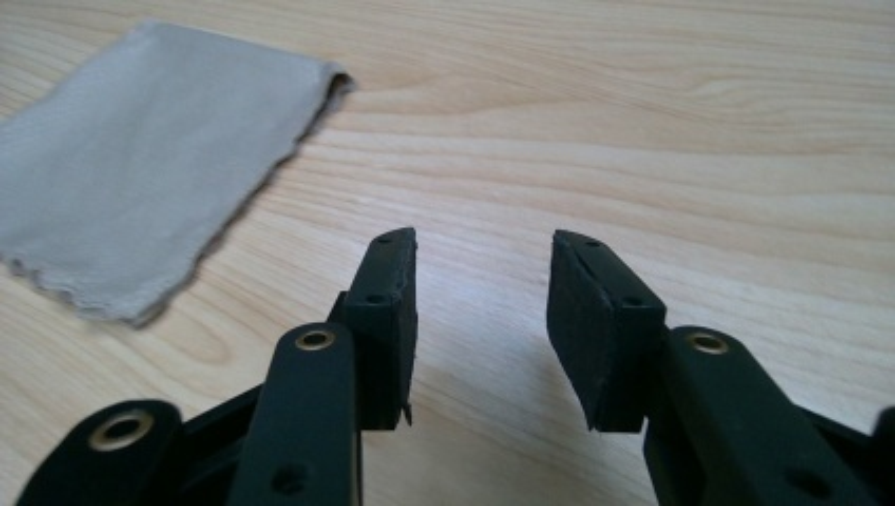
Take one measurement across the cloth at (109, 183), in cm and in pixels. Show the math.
Real span ≈ 13.5 cm
Edge pixels: (29, 278), (233, 39)
Apparent span = √((233 − 29)² + (278 − 39)²) = 314 px
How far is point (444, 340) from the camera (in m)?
0.125
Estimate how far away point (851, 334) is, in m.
0.114
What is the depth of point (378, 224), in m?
0.149
